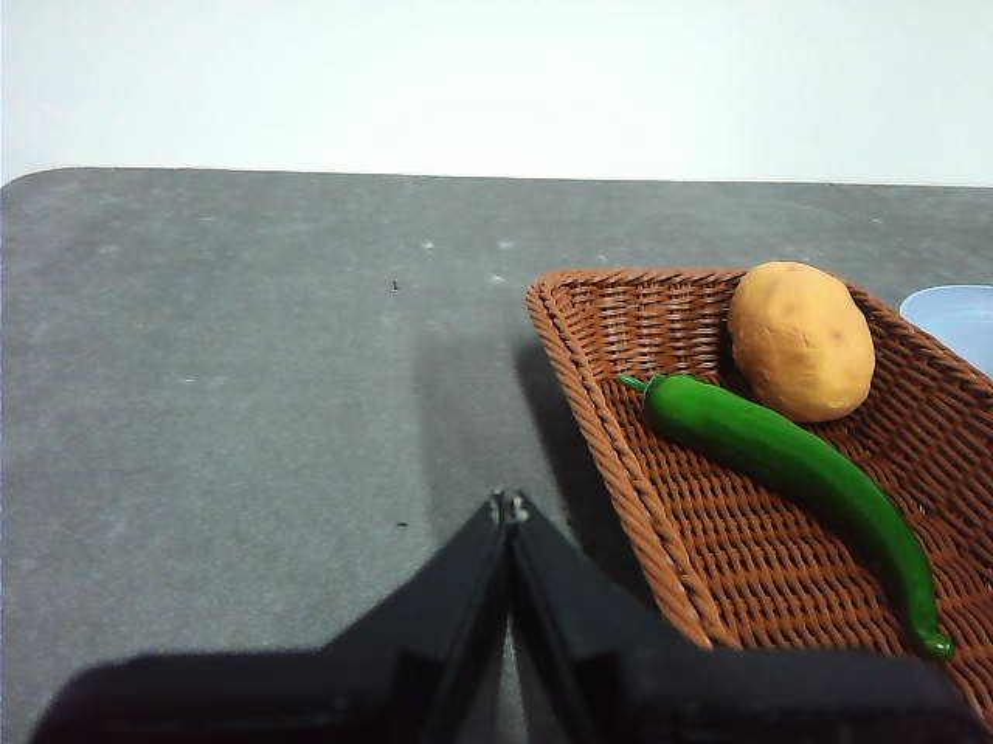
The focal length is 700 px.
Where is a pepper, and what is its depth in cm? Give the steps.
Location: (739, 433)
Edge pixels: (668, 375), (935, 597)
Apparent size = √((935 - 668)² + (597 - 375)²) = 347 px
True size ≈ 14.1 cm
Distance from the camera = focal length · true size / apparent size = 700 · 14.1 / 347 = 28.4 cm
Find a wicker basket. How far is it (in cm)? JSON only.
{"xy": [742, 572], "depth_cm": 27.4}
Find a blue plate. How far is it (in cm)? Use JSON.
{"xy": [953, 313], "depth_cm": 49.9}
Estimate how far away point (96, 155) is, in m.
0.678
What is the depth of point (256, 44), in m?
0.650
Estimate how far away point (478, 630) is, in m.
0.092
